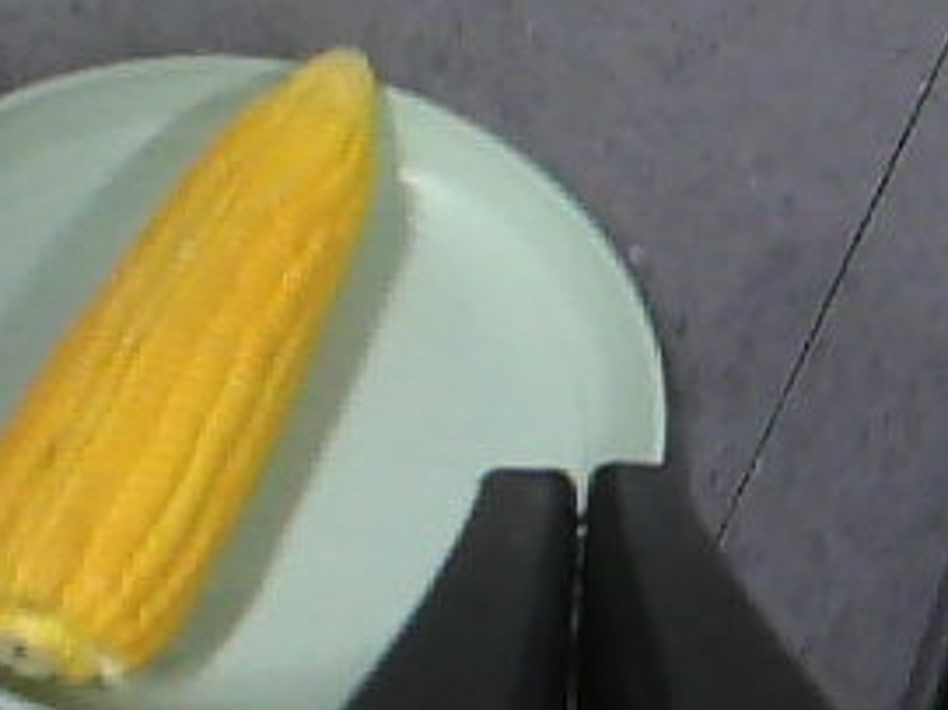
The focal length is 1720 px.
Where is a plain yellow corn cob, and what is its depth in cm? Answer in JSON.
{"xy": [92, 522], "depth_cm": 34.0}
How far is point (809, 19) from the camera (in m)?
0.563
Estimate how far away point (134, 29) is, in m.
0.484
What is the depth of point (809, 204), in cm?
50.4
